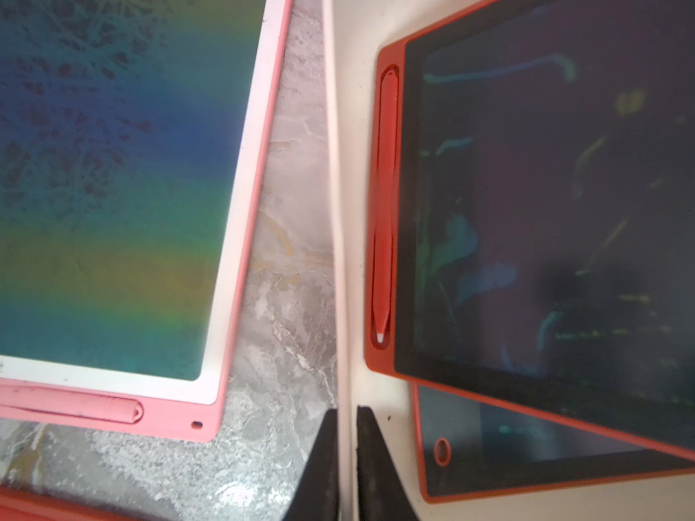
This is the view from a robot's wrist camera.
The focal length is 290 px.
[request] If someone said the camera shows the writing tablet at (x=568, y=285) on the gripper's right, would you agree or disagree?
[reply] agree
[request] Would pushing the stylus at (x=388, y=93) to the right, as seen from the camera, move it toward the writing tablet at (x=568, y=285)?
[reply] yes
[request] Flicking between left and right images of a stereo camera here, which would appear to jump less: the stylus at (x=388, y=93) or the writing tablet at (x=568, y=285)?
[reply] the stylus
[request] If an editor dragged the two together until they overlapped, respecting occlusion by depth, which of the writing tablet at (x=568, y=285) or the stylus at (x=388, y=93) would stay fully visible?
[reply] the writing tablet
